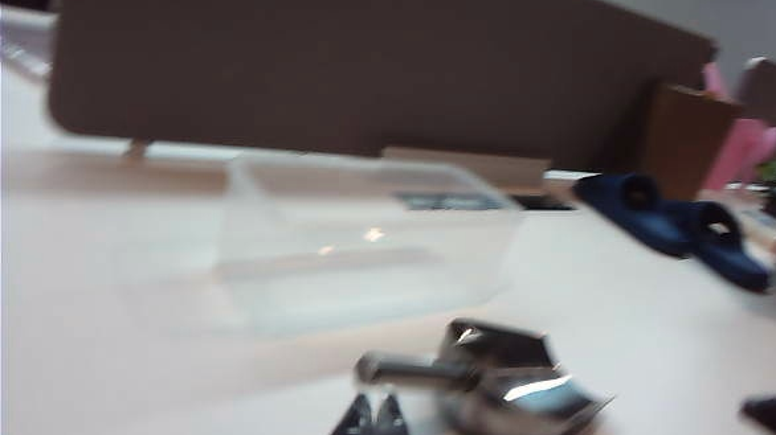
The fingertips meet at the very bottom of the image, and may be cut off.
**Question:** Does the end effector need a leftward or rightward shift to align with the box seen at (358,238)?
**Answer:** Should be left.

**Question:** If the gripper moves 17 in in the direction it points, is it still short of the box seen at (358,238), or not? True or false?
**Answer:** False.

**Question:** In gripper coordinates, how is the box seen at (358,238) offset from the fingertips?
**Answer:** The gripper should go 2.0 in left, 3.2 in down and 9.7 in forward.

